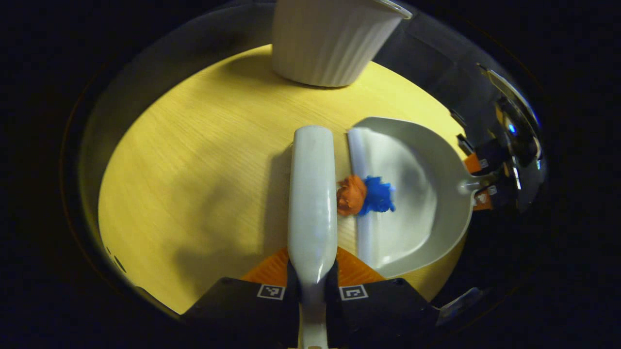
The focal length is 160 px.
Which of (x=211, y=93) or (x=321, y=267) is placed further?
(x=211, y=93)

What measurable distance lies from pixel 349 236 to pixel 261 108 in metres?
0.222

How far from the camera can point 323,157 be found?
0.135 meters

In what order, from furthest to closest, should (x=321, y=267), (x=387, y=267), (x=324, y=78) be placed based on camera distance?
(x=324, y=78) → (x=387, y=267) → (x=321, y=267)

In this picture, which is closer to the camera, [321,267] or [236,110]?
[321,267]

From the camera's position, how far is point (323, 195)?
0.119 meters

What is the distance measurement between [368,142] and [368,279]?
183 mm

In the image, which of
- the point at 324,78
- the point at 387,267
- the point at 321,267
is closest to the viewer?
the point at 321,267

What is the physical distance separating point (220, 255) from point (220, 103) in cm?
24.3

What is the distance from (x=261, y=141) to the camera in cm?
17.7

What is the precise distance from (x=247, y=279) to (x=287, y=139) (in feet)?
0.552

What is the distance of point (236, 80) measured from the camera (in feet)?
0.700

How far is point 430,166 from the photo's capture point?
20.1cm

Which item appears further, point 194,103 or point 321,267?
point 194,103

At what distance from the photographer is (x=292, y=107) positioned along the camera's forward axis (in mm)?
201

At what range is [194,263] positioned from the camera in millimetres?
118

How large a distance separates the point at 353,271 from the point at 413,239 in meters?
0.138

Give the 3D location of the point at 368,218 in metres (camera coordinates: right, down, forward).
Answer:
(0.068, 0.055, 0.165)

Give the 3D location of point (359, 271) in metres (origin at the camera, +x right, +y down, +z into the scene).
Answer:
(0.035, 0.076, 0.087)

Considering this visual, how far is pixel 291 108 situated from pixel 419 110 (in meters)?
0.273

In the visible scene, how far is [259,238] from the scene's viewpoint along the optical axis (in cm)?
14.2

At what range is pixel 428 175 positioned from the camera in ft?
0.648

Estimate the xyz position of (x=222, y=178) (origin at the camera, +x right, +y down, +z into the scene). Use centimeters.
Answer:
(-9.8, 0.2, 15.5)
